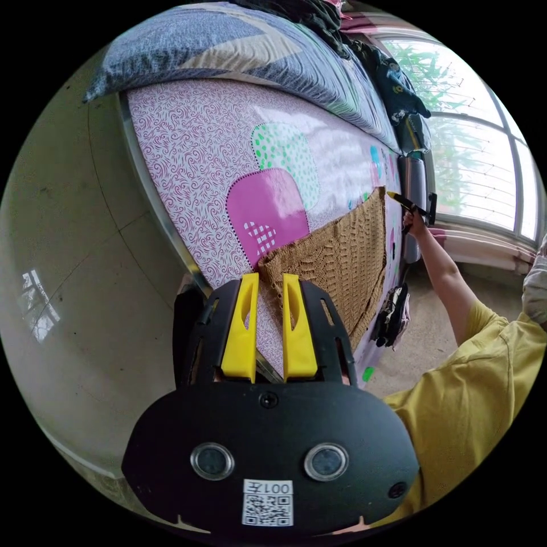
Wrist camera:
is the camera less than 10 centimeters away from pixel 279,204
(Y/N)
N
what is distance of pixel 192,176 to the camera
13.1 centimeters
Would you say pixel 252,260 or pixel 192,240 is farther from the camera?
pixel 252,260
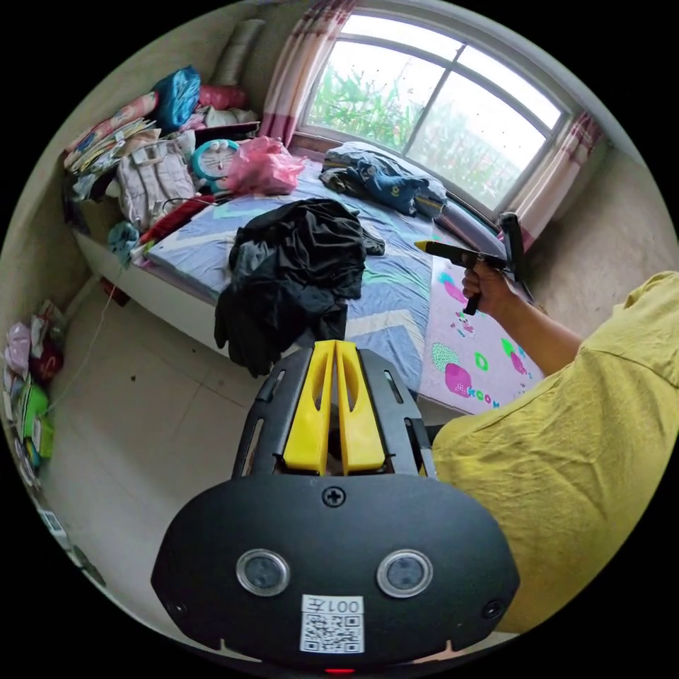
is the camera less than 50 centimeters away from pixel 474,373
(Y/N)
N
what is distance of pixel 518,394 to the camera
85.7 centimeters
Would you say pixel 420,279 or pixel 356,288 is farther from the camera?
pixel 420,279
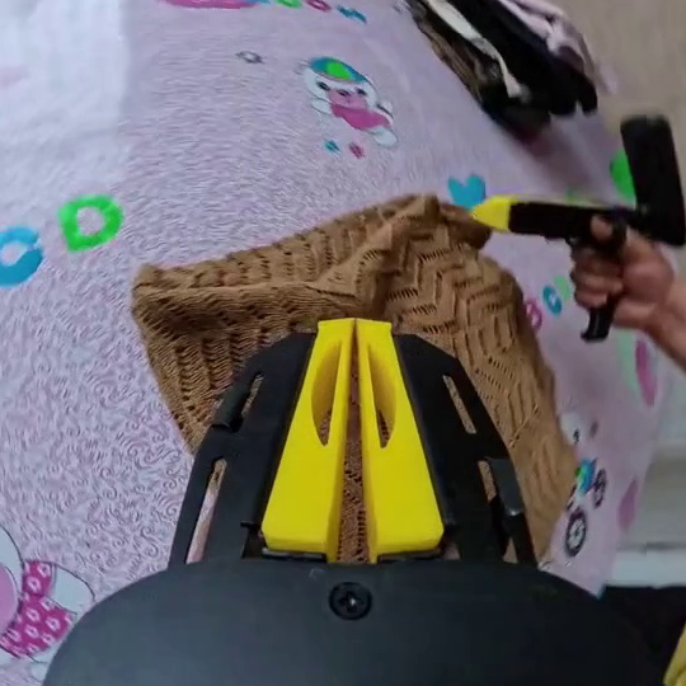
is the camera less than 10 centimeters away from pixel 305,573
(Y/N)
Y
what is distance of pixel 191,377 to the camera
17.1 centimeters
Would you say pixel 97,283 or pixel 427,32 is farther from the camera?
pixel 427,32
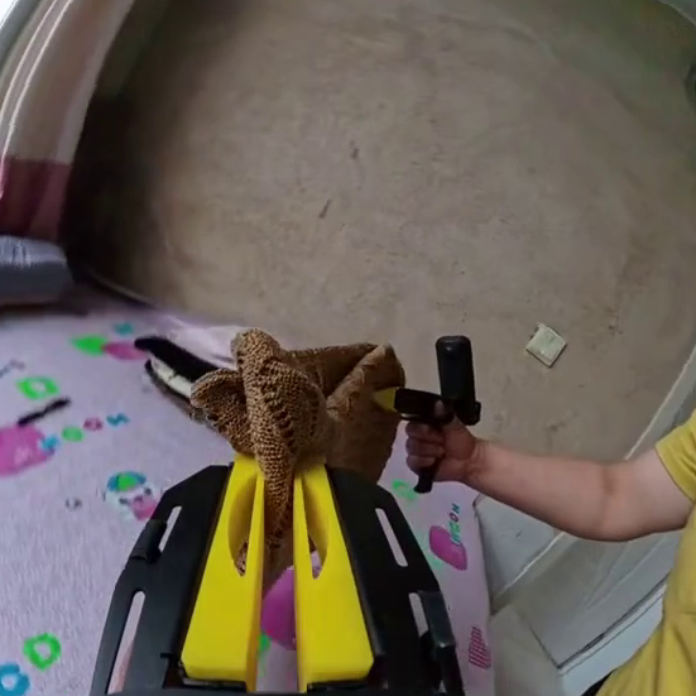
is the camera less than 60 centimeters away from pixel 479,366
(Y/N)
N
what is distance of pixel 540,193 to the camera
119.0 centimeters
